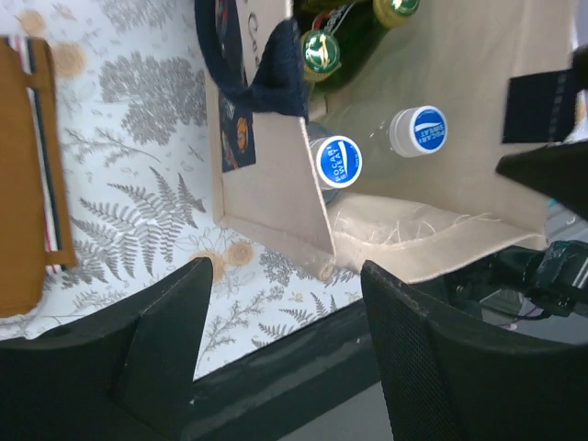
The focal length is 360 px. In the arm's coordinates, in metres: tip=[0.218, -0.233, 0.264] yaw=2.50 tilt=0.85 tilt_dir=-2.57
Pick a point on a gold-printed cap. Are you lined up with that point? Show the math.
Gold-printed cap: pixel (392, 18)
Where the gripper would land if lowered vertically: (198, 219)
Gap right in the picture ≈ 0.101 m
Gap up in the picture ≈ 0.143 m
Picture right, in the arm's axes = (cos(yaw), sin(yaw)) = (cos(2.50), sin(2.50)) = (-0.801, 0.598)
Picture up, in the arm's axes = (-sin(yaw), cos(yaw)) = (-0.598, -0.801)
Move = gap right × picture right + gap up × picture up = 0.101 × (-0.801, 0.598) + 0.143 × (-0.598, -0.801) = (-0.166, -0.054) m
New position = tip + move = (0.218, -0.233) + (-0.166, -0.054) = (0.052, -0.287) m
Length of the move = √((-0.166)² + (-0.054)²) = 0.175 m
Lined up (within 0.02 m)? 0.175 ≥ 0.02, so no
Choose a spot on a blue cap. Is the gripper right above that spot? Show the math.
Blue cap: pixel (340, 163)
Where the gripper would land if lowered vertically: (198, 219)
Gap right in the picture ≈ 0.050 m
Gap up in the picture ≈ 0.046 m
Picture right, in the arm's axes = (cos(yaw), sin(yaw)) = (cos(2.50), sin(2.50)) = (-0.801, 0.598)
Picture up, in the arm's axes = (-sin(yaw), cos(yaw)) = (-0.598, -0.801)
Move = gap right × picture right + gap up × picture up = 0.050 × (-0.801, 0.598) + 0.046 × (-0.598, -0.801) = (-0.068, -0.007) m
New position = tip + move = (0.218, -0.233) + (-0.068, -0.007) = (0.150, -0.240) m
Length of the move = √((-0.068)² + (-0.007)²) = 0.068 m
Lined up (within 0.02 m)? 0.068 ≥ 0.02, so no
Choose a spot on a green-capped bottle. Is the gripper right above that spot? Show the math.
Green-capped bottle: pixel (360, 23)
Where the gripper would land if lowered vertically: (198, 219)
Gap right in the picture ≈ 0.097 m
Gap up in the picture ≈ 0.152 m
Picture right, in the arm's axes = (cos(yaw), sin(yaw)) = (cos(2.50), sin(2.50)) = (-0.801, 0.598)
Picture up, in the arm's axes = (-sin(yaw), cos(yaw)) = (-0.598, -0.801)
Move = gap right × picture right + gap up × picture up = 0.097 × (-0.801, 0.598) + 0.152 × (-0.598, -0.801) = (-0.169, -0.064) m
New position = tip + move = (0.218, -0.233) + (-0.169, -0.064) = (0.049, -0.297) m
Length of the move = √((-0.169)² + (-0.064)²) = 0.181 m
Lined up (within 0.02 m)? 0.181 ≥ 0.02, so no
